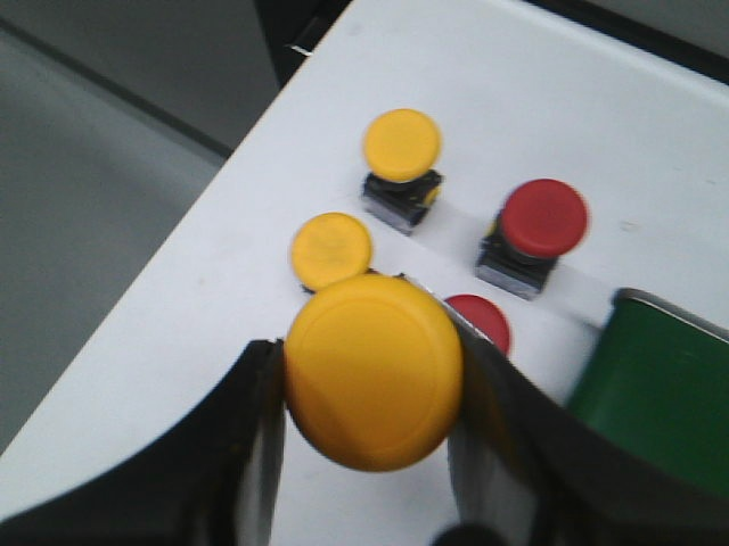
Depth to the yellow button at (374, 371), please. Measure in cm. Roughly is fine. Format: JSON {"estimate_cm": 11}
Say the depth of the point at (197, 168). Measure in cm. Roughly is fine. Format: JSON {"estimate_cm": 124}
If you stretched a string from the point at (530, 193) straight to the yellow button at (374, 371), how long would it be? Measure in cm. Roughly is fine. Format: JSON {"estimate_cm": 17}
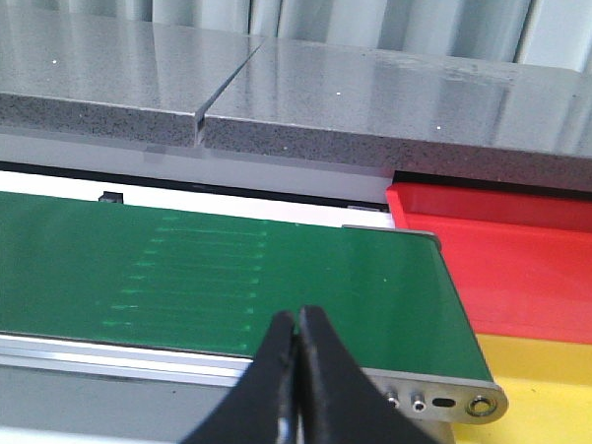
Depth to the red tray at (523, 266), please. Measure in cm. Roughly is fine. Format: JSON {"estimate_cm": 47}
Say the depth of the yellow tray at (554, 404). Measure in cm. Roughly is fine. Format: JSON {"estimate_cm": 32}
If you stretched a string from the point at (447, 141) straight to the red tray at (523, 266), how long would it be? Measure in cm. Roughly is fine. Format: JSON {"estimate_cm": 14}
